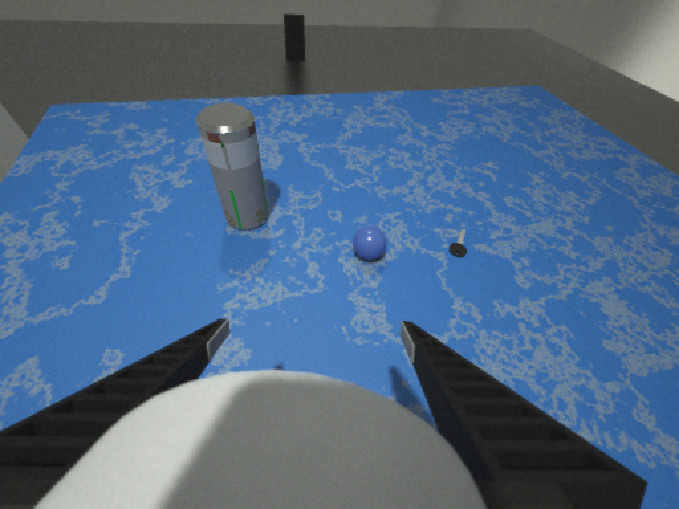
Prompt: Let me know the depth of the can at (235,162).
Response: around 29.0 cm

Prompt: Which is nearer to us in this shot, the ball at (369,241) or the key at (458,247)?
Response: the ball

Prompt: farther from camera: pixel (196,131) than pixel (421,415)? Write 1 for yes and 0 for no.
Response: 1

